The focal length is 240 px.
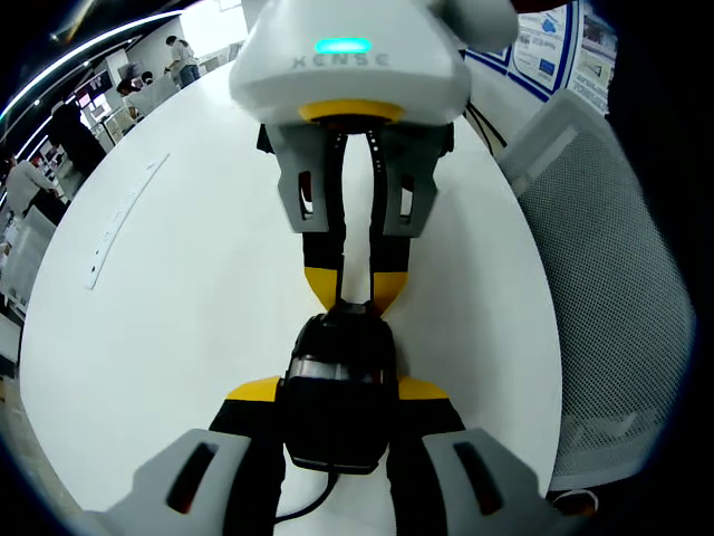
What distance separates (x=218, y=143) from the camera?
0.31m

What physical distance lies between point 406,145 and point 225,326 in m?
0.18

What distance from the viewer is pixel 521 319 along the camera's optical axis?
0.16 m

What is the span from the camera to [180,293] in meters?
0.18

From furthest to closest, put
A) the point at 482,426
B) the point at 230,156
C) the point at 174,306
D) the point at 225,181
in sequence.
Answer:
1. the point at 230,156
2. the point at 225,181
3. the point at 174,306
4. the point at 482,426

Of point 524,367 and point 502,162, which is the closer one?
point 524,367

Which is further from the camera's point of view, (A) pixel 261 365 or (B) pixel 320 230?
(A) pixel 261 365

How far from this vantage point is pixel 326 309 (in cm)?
17.3

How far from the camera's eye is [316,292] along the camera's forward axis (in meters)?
0.15

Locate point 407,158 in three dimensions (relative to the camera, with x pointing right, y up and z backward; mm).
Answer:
(29, 56, -102)

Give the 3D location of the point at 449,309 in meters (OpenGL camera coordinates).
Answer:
(0.079, -0.029, -0.171)

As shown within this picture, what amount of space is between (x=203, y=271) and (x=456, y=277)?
0.746 feet

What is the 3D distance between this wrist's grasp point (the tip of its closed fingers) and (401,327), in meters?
0.06

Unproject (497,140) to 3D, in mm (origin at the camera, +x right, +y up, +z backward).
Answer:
(1516, 1349, -1743)

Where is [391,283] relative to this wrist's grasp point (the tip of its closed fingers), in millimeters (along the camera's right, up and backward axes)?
(23, 52, -27)

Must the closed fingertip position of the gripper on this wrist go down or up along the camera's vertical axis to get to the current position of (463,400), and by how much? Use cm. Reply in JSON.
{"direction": "down", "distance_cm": 3.4}

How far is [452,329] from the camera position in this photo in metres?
0.16

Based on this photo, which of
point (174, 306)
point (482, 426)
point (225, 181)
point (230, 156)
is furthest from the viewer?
point (230, 156)

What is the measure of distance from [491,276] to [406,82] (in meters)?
0.19

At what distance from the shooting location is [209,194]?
24.2cm

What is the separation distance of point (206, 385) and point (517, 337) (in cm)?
25.5

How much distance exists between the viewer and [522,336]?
0.16 m

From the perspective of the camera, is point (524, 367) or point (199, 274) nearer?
point (524, 367)

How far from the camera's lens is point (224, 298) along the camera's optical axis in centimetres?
17.8

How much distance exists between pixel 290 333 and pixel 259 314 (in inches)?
1.19

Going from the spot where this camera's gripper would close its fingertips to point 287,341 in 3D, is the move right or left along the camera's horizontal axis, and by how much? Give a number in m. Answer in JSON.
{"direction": "left", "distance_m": 0.047}
